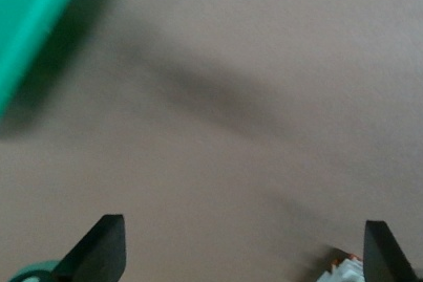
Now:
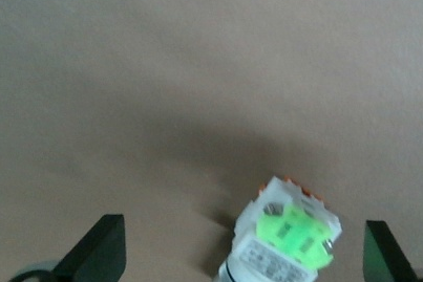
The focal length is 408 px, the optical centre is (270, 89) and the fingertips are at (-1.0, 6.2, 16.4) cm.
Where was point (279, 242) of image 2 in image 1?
out of view
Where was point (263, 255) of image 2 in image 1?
out of view
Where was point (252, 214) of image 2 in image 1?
out of view
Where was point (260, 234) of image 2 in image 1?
out of view
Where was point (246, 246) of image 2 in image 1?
out of view
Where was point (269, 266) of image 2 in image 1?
out of view
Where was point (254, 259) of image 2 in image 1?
out of view
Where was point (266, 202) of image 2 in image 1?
[342, 280]
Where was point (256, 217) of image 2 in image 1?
out of view
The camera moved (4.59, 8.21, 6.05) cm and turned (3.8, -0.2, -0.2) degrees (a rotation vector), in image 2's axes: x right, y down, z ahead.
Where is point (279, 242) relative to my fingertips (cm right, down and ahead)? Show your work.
Same point in image 1: out of view, so can't triangulate
Estimated depth ≈ 17.0 cm
Right of the camera = (x − centre x) × depth / focal length = (279 − 270) × 17.0 / 408 = 0.4 cm
Down from the camera = (y − centre y) × depth / focal length = (242 − 89) × 17.0 / 408 = 6.4 cm
Offset = (right, down, depth) − fingertips = (0.4, 6.4, 17.0) − (-1.0, 6.2, 16.4) = (1.4, 0.2, 0.6) cm
Between the fingers? maybe
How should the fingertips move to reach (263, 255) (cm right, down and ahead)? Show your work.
Same point in image 1: out of view, so can't triangulate
Estimated depth ≈ 17.1 cm
Right of the camera = (x − centre x) × depth / focal length = (263 − 270) × 17.1 / 408 = -0.3 cm
Down from the camera = (y − centre y) × depth / focal length = (255 − 89) × 17.1 / 408 = 7.0 cm
Offset = (right, down, depth) − fingertips = (-0.3, 7.0, 17.1) − (-1.0, 6.2, 16.4) = (0.7, 0.8, 0.7) cm
Between the fingers? maybe
